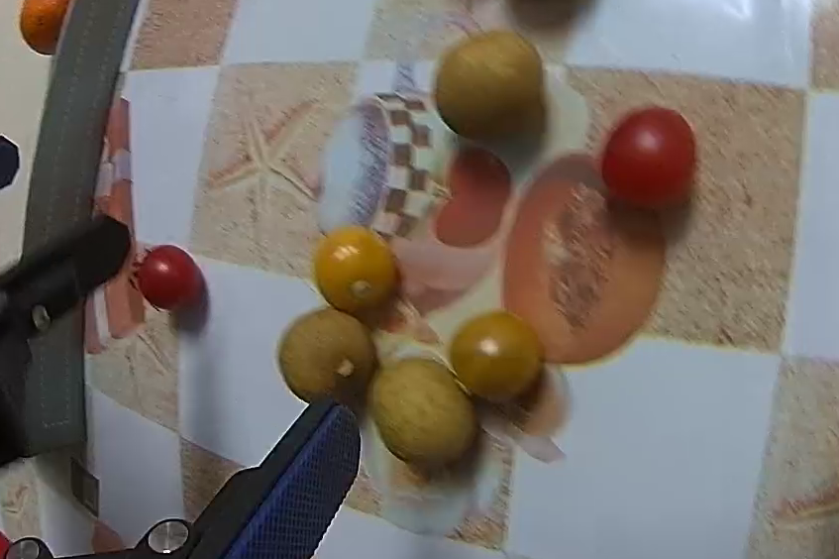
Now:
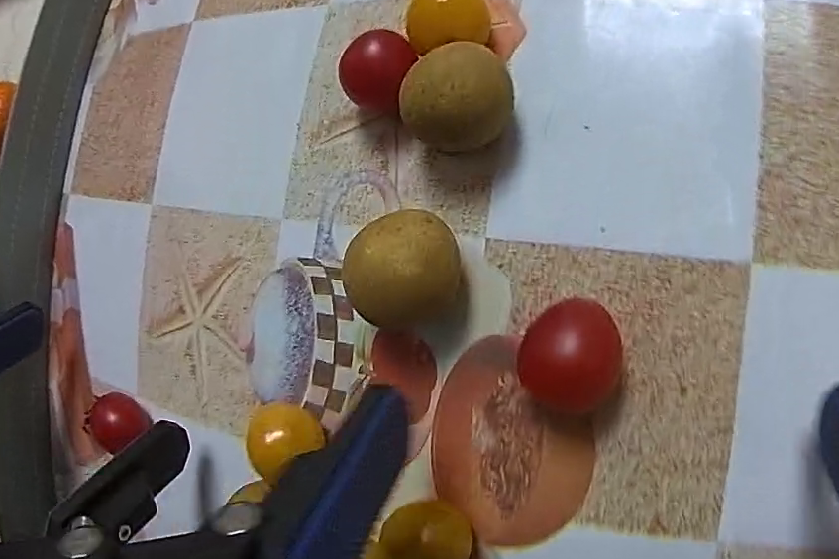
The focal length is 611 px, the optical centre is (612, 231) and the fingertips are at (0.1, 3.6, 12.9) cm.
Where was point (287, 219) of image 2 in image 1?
[367, 60]
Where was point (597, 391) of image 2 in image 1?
[675, 187]
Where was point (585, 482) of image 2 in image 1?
[655, 290]
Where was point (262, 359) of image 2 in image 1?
[331, 194]
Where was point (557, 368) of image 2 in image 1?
[639, 163]
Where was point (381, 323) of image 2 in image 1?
[466, 133]
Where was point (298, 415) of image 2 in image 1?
[370, 236]
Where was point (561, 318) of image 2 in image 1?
[641, 122]
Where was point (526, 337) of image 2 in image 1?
[607, 142]
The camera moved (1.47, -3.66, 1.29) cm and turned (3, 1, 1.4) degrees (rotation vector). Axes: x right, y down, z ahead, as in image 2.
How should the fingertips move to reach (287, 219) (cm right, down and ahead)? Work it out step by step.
In image 1: (367, 60)
Lens distortion: too large to triangulate
Estimated depth: about 15.5 cm
Right of the camera: about -9.2 cm
Down from the camera: about -0.3 cm
From the fingertips = (right, down, depth) - fingertips = (-9.2, -0.3, 15.5) - (0.1, 3.6, 12.9) = (-9.3, -3.9, 2.6) cm
Between the fingers? no
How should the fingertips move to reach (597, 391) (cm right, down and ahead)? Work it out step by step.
In image 1: (675, 187)
Lens distortion: small
With the camera's turn undone = (675, 187) rotated by (-3, -1, -1.4) degrees = (663, 218)
Shift in y = 218 - 391 = -173 px
Pixels from centre = 218 - 231 = -13 px
Depth = (focal length * move down - pixels from centre * move ahead) / shift = (611 * (-3.66) - (-13) * 1.29) / (-173) = (-2236.26 - (-16.77)) / (-173) = -2219.49 / (-173) = 12.8 cm
Right of the camera = (x - centre x) * depth / focal length = (597 - 612) * 12.8 / 611 = -0.3 cm
Down from the camera = (y - centre y) * depth / focal length = (391 - 231) * 12.8 / 611 = 3.4 cm
From the fingertips = (right, down, depth) - fingertips = (-0.3, 3.4, 12.8) - (0.1, 3.6, 12.9) = (-0.4, -0.2, -0.1) cm
Between the fingers? yes
